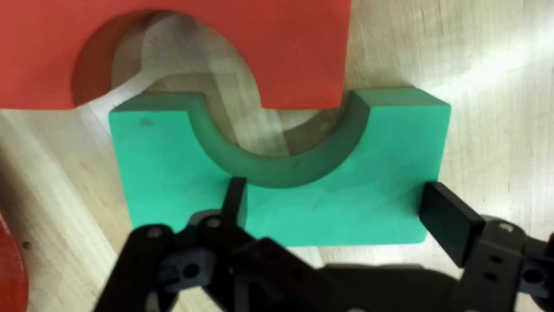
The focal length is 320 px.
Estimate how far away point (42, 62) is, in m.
0.131
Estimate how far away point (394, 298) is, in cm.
8.3
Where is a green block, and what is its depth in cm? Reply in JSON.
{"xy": [335, 195], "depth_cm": 16.0}
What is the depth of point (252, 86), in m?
0.171
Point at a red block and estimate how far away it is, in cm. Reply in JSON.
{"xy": [60, 34], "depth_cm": 12.6}
